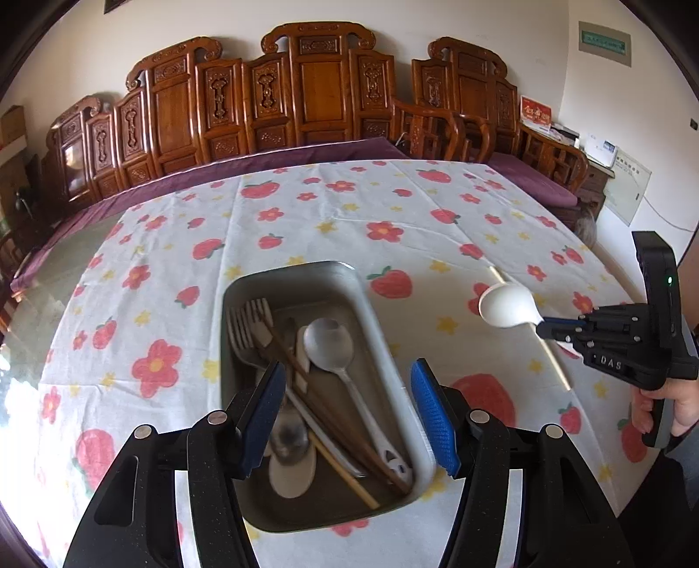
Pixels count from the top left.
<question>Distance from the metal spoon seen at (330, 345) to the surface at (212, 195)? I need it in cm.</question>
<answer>About 45.0 cm, straight-line.</answer>
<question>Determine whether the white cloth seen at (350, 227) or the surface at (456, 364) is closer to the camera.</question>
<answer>The surface at (456, 364) is the nearer one.</answer>
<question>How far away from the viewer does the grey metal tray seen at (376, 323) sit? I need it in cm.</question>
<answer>20.0 cm.</answer>
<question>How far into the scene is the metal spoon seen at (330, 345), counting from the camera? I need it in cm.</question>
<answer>Maybe 22.7 cm.</answer>
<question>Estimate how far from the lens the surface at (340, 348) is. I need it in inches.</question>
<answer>Roughly 9.1 in from the viewpoint.</answer>
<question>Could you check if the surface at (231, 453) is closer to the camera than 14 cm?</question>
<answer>yes</answer>
